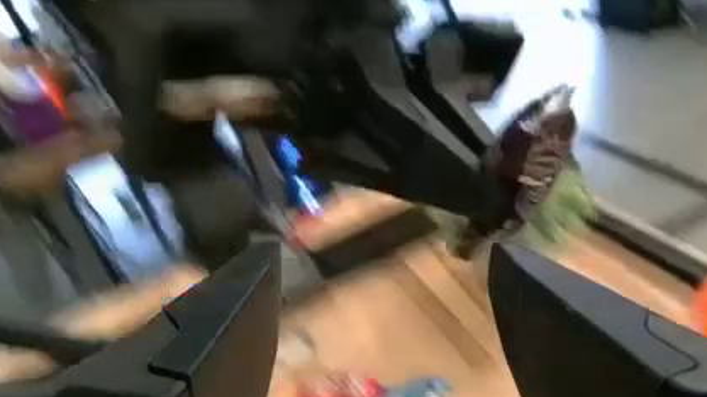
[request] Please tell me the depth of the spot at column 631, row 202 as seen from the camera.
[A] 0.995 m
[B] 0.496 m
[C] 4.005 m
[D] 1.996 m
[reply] [D]
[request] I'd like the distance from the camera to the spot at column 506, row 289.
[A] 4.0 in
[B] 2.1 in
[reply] [A]
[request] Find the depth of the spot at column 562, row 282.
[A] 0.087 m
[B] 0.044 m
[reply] [A]
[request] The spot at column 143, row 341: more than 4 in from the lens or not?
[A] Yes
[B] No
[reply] [B]
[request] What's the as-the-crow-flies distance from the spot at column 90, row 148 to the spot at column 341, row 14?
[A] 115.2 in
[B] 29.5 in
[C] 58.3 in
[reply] [C]
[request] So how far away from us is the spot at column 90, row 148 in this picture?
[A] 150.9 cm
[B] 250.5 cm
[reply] [A]
